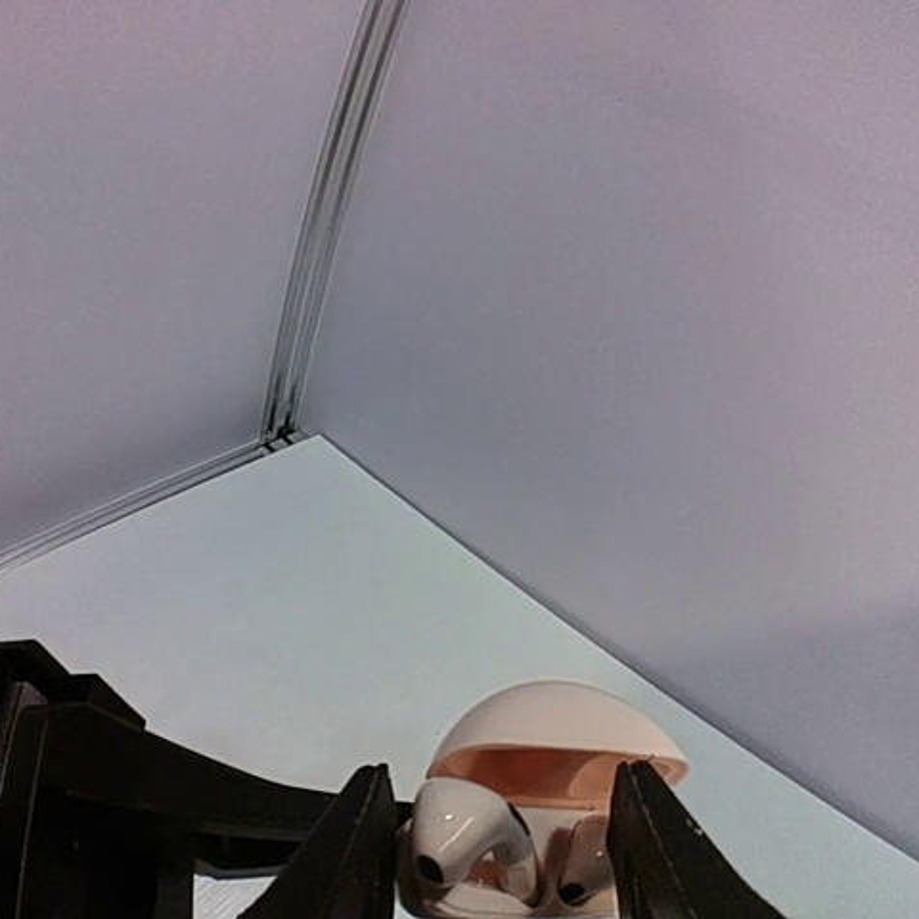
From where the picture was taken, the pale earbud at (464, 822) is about 8.2 cm away.
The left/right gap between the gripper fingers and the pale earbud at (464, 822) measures 0.6 cm left.
